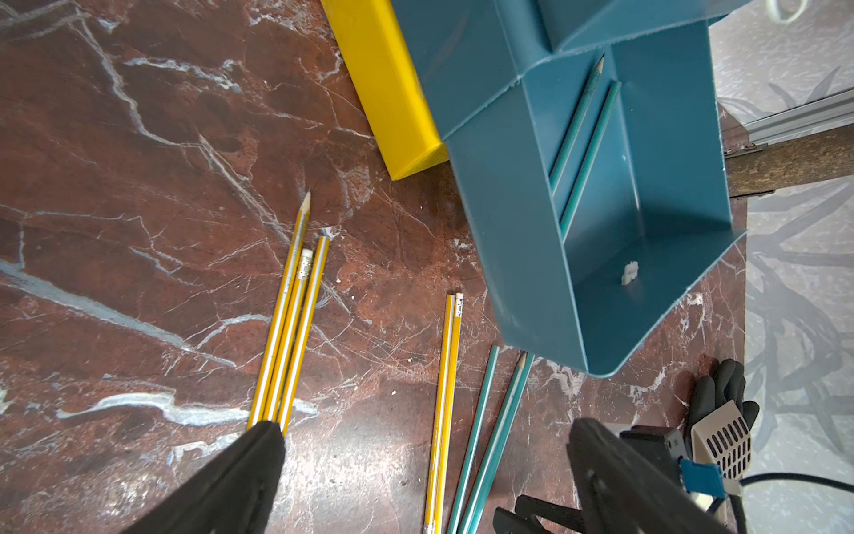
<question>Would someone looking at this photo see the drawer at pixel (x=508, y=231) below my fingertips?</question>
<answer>no</answer>
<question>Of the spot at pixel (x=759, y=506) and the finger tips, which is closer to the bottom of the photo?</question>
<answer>the spot at pixel (x=759, y=506)</answer>
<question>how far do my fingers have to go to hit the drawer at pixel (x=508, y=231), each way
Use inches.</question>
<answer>right 1.6 in, up 1.4 in, forward 3.1 in</answer>
